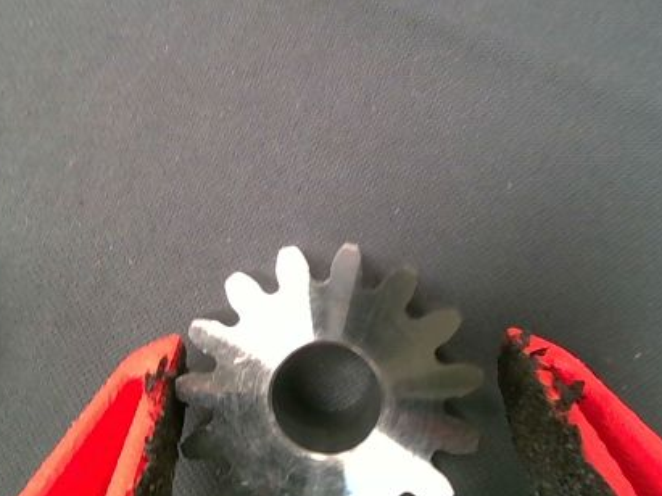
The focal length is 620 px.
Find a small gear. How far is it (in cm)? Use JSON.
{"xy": [334, 454], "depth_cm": 8.2}
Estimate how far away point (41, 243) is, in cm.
11.2
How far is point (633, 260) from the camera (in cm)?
10.5
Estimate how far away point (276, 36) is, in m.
0.113
